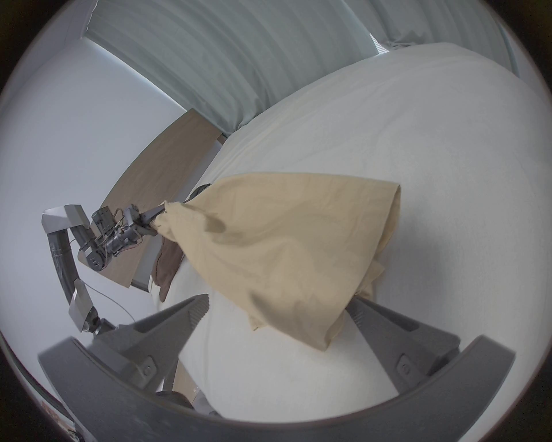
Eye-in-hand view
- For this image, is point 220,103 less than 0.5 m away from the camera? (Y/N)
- N
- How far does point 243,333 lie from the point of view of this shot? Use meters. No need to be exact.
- 0.18 m.
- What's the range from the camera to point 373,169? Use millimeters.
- Close to 179 mm.
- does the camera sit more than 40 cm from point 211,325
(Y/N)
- N
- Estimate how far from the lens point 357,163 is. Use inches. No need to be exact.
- Estimated at 8 in.
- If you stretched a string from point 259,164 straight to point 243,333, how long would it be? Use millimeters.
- Close to 422 mm.
